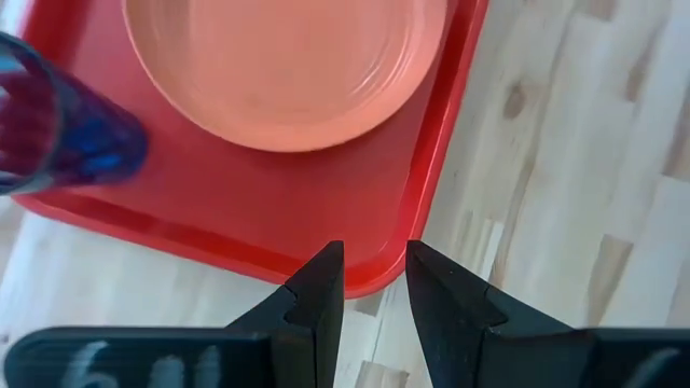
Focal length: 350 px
**Question:** How far apart are the jaw tips and the tray near 229,205?
a: 10.7 cm
b: 22.1 cm
c: 5.2 cm
d: 45.8 cm
**Answer:** b

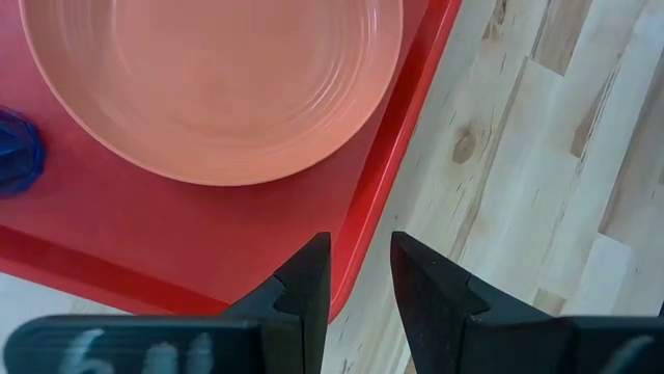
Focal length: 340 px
**Question:** How far apart are the jaw tips and the tray near 148,243?
a: 29.3 cm
b: 20.8 cm
**Answer:** b

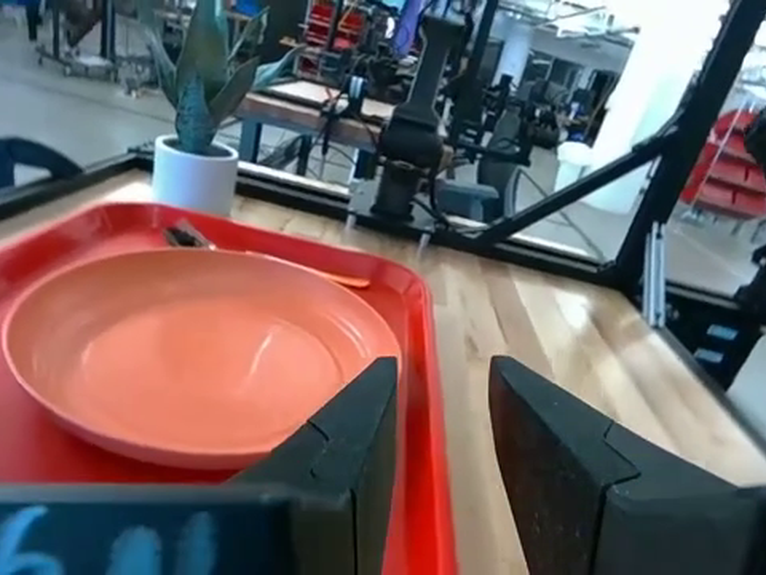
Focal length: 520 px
**Question:** How far apart are the jaw tips and the tray near 13,448?
a: 53.4 cm
b: 27.1 cm
**Answer:** b

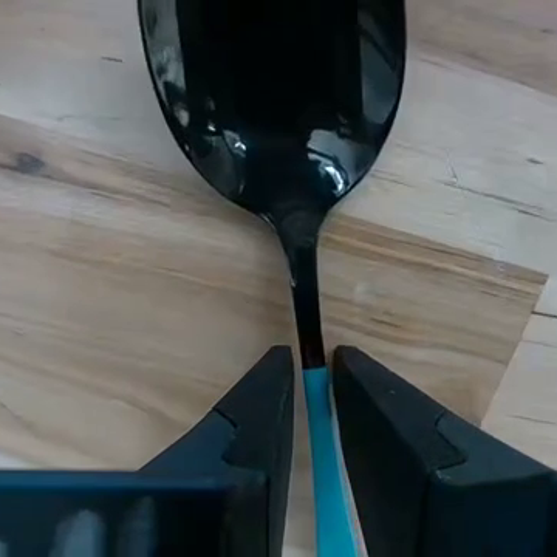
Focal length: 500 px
**Question:** How far apart are the jaw tips and the teal handle near 334,531?
a: 7.8 cm
b: 3.8 cm
**Answer:** b

